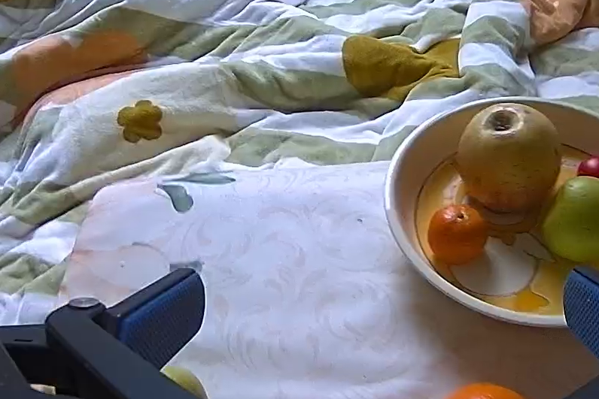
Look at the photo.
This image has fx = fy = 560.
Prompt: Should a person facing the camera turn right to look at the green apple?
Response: no

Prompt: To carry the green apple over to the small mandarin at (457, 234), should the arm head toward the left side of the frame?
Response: yes

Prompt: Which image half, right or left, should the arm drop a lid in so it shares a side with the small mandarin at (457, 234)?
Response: right

